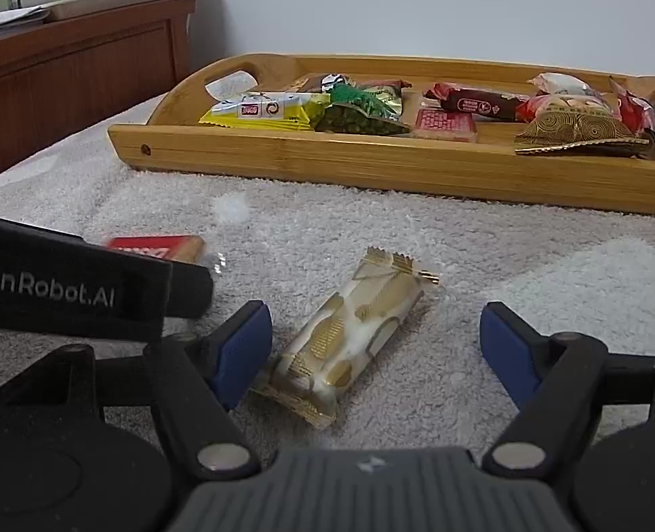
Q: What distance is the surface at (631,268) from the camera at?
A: Approximately 18 cm.
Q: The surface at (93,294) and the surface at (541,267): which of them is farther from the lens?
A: The surface at (541,267).
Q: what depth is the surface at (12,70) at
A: Approximately 41 cm.
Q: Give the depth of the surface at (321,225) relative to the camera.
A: Approximately 23 cm.
